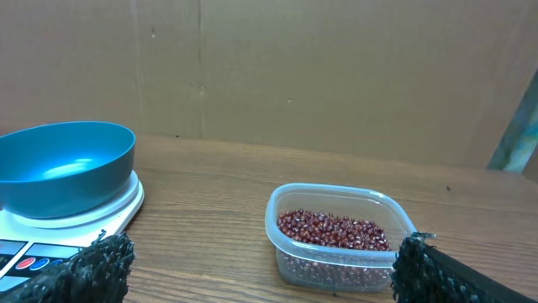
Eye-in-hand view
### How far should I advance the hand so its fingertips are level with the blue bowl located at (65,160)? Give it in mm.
approx. 281 mm

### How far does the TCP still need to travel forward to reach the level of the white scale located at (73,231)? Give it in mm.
approx. 172 mm

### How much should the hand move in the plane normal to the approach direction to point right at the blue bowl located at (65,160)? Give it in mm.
left: 297 mm; down: 108 mm

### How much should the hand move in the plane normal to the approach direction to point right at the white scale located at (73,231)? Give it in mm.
left: 225 mm; down: 144 mm

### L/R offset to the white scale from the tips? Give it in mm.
left: 225 mm

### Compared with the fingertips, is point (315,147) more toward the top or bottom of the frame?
top

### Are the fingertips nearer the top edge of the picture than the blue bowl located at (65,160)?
no

